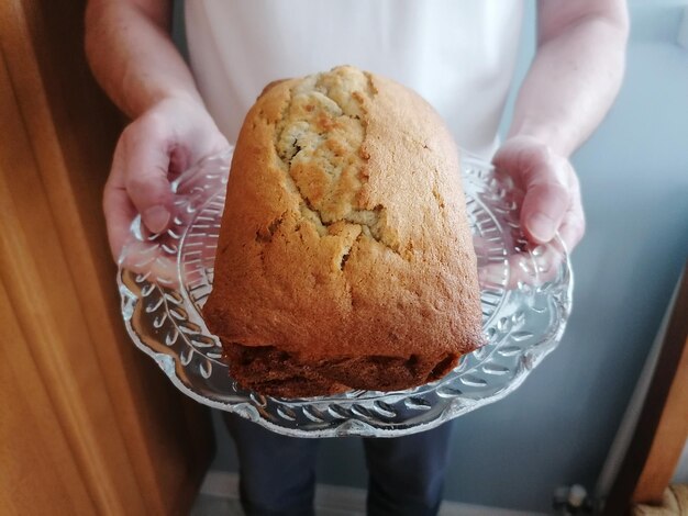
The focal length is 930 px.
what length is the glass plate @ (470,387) Around 283 millimetres long.
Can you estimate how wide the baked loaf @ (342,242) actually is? Approximately 148 millimetres.
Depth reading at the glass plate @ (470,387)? 568 millimetres, roughly.
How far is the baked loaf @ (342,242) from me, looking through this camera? I'd say 545 millimetres.
